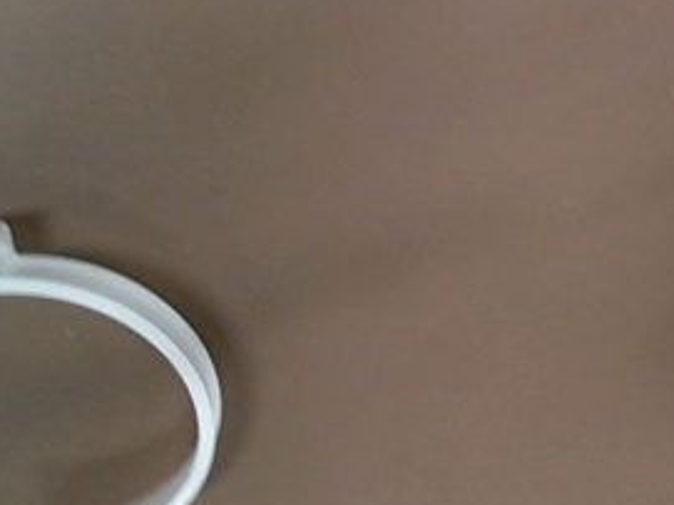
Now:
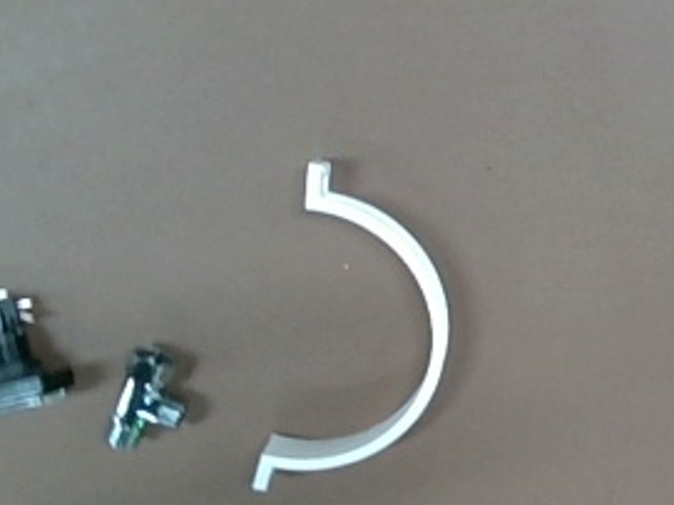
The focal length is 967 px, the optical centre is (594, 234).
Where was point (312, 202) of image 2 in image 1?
out of view
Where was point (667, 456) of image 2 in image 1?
[501, 447]
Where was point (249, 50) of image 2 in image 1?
out of view
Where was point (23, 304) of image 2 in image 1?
out of view
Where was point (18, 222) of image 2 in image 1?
out of view
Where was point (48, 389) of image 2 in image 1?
out of view
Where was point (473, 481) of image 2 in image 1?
out of view
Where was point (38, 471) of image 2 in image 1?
out of view
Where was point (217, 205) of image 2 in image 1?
out of view
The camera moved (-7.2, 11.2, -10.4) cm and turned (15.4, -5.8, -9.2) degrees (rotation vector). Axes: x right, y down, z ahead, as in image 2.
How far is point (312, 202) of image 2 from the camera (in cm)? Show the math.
In image 1: out of view, so can't triangulate
Depth ≈ 52.9 cm
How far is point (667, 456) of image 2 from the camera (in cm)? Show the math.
In image 1: (501, 447)
Lens distortion: small
Corrected for the turn = (501, 447) rotated by (-15.4, 5.8, 9.2) degrees = (537, 729)
Parallax in y = 729 - 456 = 273 px
Pixels from centre = 729 - 234 = 495 px
Depth = (focal length · move down - pixels from centre · move ahead) / parallax = (967 · 11.2 - 495 · (-10.4)) / 273 = (10830.4 - (-5148)) / 273 = 15978.4 / 273 = 58.5 cm
